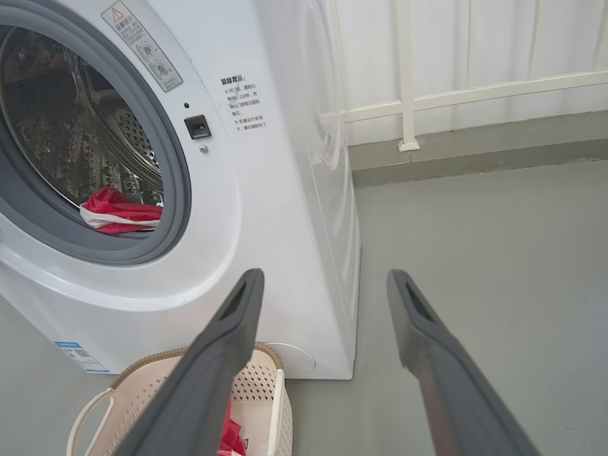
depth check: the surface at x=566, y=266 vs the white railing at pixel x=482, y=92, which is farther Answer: Given the surface at x=566, y=266 and the white railing at pixel x=482, y=92, the farther one from the lens is the white railing at pixel x=482, y=92.
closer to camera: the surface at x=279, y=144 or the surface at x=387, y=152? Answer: From the camera's viewpoint, the closer of the surface at x=279, y=144 and the surface at x=387, y=152 is the surface at x=279, y=144.
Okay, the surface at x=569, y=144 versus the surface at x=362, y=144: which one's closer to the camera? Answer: Measured from the camera, the closer of the surface at x=569, y=144 and the surface at x=362, y=144 is the surface at x=569, y=144.
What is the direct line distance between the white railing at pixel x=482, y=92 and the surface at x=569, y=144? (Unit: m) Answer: Taking depth into account, the white railing at pixel x=482, y=92 and the surface at x=569, y=144 are 0.337 m apart.
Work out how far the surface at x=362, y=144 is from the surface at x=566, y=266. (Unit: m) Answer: The distance separating the surface at x=362, y=144 and the surface at x=566, y=266 is roughly 0.889 m.
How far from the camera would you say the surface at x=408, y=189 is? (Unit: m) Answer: The camera sees the surface at x=408, y=189 at a depth of 1.115 m.
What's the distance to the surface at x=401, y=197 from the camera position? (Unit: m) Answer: In camera coordinates, the surface at x=401, y=197 has a depth of 1.081 m.
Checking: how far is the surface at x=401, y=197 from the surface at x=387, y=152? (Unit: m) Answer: The Euclidean distance from the surface at x=401, y=197 to the surface at x=387, y=152 measures 0.243 m.
